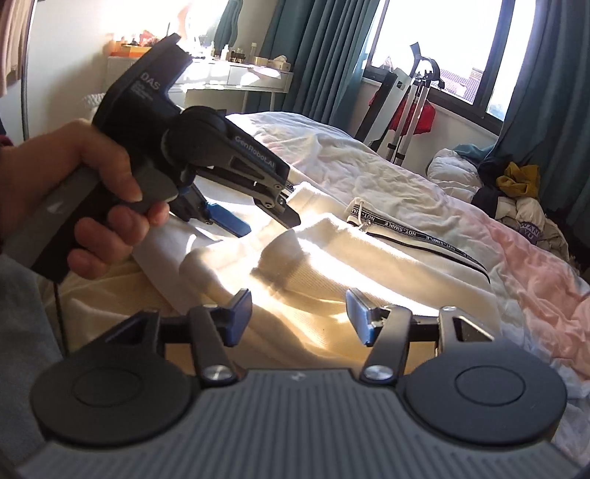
* **depth to the surface at (162, 52) (inches):** 5.3
* **nearer item, the surface at (370, 117) vs the surface at (156, 216):** surface at (156, 216)
* **more remote of the surface at (102, 212) and the white dresser located at (235, 84):** white dresser located at (235, 84)
